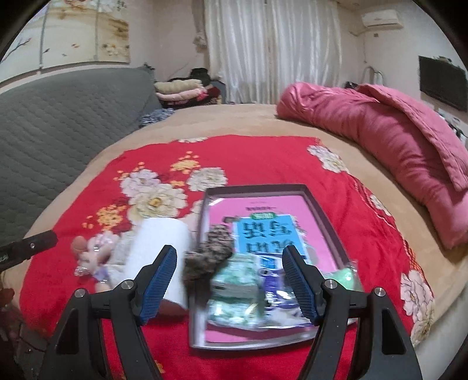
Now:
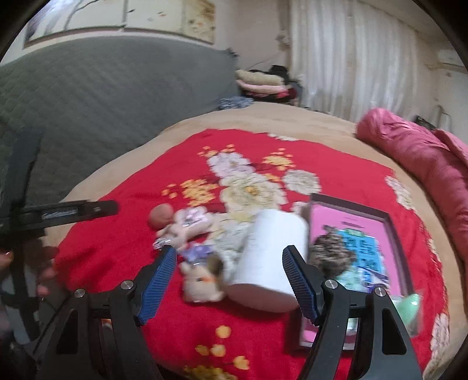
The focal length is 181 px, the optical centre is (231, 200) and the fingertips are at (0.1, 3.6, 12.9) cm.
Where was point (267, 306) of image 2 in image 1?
[159, 311]
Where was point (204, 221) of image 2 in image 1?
[109, 243]
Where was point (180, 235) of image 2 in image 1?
[91, 260]
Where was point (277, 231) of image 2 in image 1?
[152, 238]
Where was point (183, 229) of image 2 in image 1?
[93, 255]
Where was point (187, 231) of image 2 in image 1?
[96, 255]
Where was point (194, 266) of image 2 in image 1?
[100, 285]
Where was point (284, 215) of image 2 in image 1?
[160, 220]
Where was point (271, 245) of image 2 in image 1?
[144, 253]
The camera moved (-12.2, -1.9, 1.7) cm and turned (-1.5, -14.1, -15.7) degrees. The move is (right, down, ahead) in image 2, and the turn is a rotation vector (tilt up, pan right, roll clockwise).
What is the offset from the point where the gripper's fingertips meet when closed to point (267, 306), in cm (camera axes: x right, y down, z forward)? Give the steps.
Match in image 1: (159, 311)
Lens distortion: too large to triangulate
Depth by eye ≈ 19.5 cm
Right of the camera ≈ 4.5 cm
Down from the camera ≈ 13.4 cm
Offset = (right, down, depth) − fingertips = (4.5, 13.4, 19.5) − (0.1, 3.6, 12.9) = (4.4, 9.8, 6.6) cm
Between the fingers? no
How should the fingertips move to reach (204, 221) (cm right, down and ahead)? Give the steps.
Match in image 1: (109, 243)
Lens distortion: too large to triangulate
Depth by eye ≈ 31.1 cm
Right of the camera ≈ -4.7 cm
Down from the camera ≈ 3.8 cm
Offset = (right, down, depth) − fingertips = (-4.7, 3.8, 31.1) − (0.1, 3.6, 12.9) = (-4.8, 0.2, 18.2) cm
Between the fingers? no
